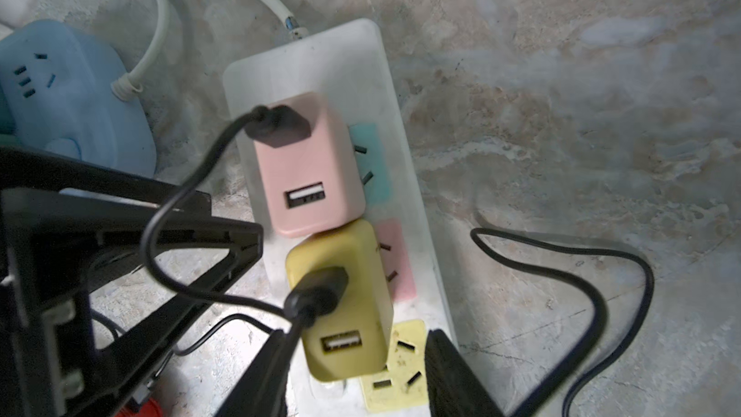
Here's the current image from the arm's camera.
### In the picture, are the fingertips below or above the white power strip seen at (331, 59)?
The fingertips appear below the white power strip seen at (331, 59) in the picture.

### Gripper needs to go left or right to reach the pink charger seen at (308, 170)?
left

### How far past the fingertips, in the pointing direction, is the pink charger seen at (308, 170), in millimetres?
Something like 21 millimetres.

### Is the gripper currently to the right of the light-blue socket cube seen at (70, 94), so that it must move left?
yes

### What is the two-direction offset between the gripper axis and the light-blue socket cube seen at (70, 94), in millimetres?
It's 143 millimetres left and 52 millimetres up.

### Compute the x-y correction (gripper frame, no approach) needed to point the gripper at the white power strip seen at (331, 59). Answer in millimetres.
Go 9 millimetres left and 69 millimetres up.

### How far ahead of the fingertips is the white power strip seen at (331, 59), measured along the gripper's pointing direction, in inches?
Something like 3.4 inches.

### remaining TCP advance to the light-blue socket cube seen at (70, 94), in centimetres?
Roughly 9.2 centimetres ahead of the tips.

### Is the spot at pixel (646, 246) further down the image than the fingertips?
No.

